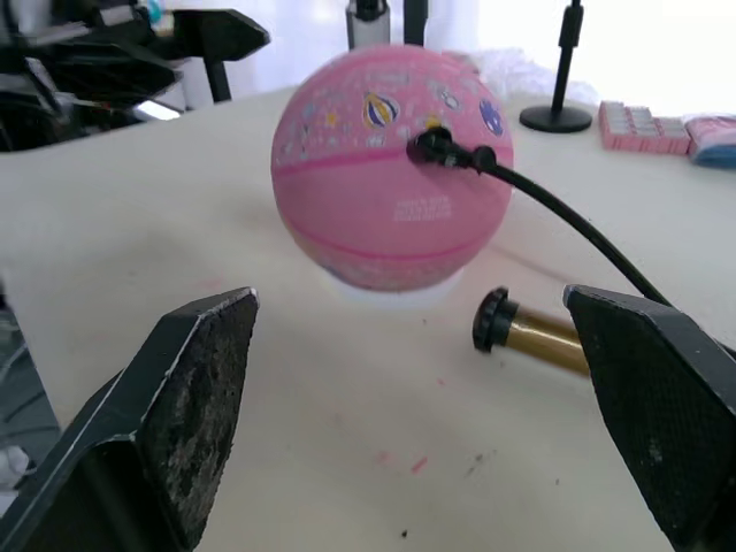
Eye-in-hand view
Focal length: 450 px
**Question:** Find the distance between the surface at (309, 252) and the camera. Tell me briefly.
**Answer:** From the lens, the surface at (309, 252) is about 12.2 inches away.

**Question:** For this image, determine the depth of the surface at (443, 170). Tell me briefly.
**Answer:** The surface at (443, 170) appears at a camera distance of 10.5 inches.

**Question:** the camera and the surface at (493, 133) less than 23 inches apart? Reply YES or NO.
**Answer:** YES

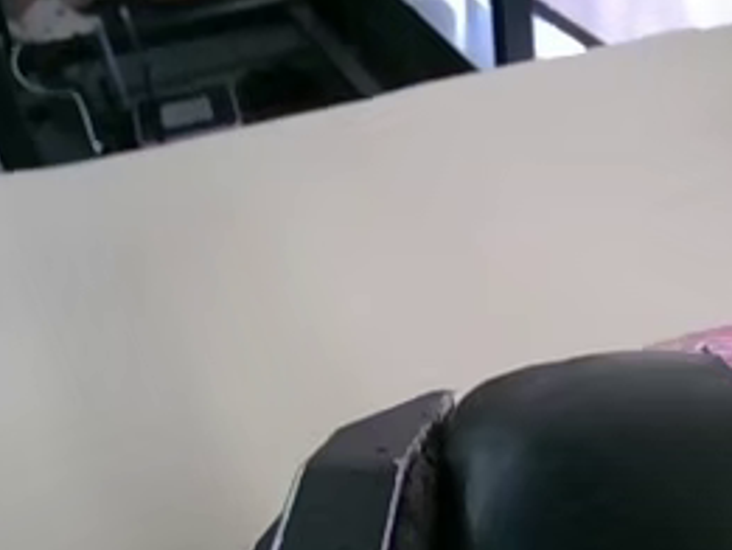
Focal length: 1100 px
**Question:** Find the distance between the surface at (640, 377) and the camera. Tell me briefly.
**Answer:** From the lens, the surface at (640, 377) is about 3.2 inches away.

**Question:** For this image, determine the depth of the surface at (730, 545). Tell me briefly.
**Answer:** The surface at (730, 545) appears at a camera distance of 2.6 inches.

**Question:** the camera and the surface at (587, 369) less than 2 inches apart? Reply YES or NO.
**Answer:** NO

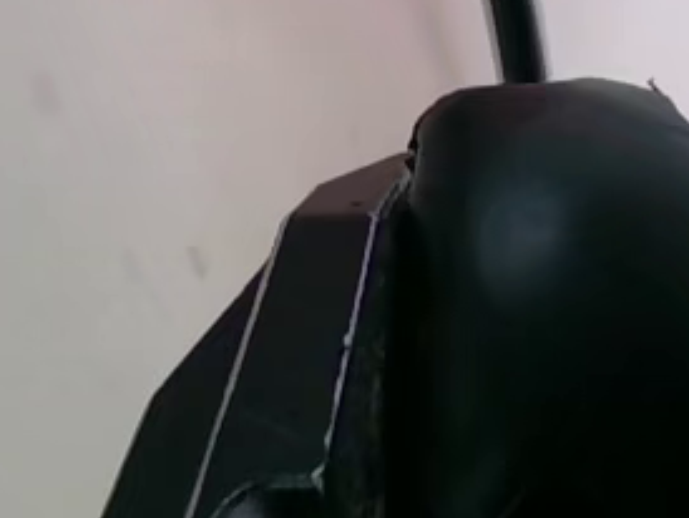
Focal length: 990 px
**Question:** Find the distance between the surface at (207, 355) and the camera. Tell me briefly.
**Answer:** From the lens, the surface at (207, 355) is about 2.7 inches away.

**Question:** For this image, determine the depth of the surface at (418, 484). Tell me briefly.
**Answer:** The surface at (418, 484) appears at a camera distance of 2.9 inches.

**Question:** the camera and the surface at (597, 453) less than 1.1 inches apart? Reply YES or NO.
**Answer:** NO

